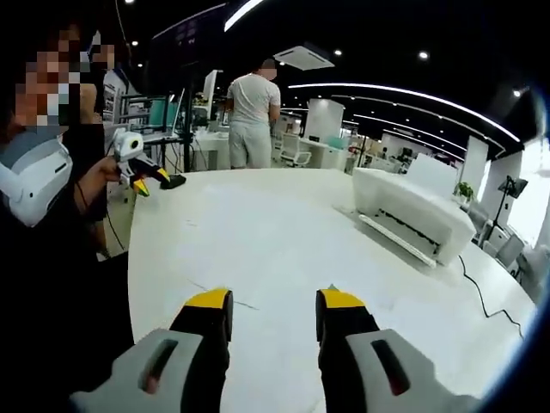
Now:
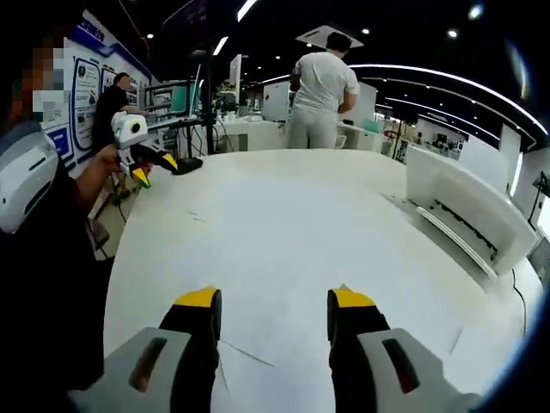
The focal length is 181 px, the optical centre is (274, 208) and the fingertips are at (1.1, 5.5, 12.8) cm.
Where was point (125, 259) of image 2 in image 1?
[137, 261]
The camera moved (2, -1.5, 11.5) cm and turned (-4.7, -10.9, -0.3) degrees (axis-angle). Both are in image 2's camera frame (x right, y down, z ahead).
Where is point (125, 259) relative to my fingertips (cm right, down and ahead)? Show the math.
Same point in image 1: (137, 261)
Lens distortion: too large to triangulate
Depth ≈ 18.3 cm
Right of the camera ≈ -21.1 cm
Down from the camera ≈ 7.1 cm
From the fingertips = (right, down, depth) - fingertips = (-21.1, 7.1, 18.3) - (1.1, 5.5, 12.8) = (-22.2, 1.6, 5.5) cm
Would closing now pinch that exact spot? no
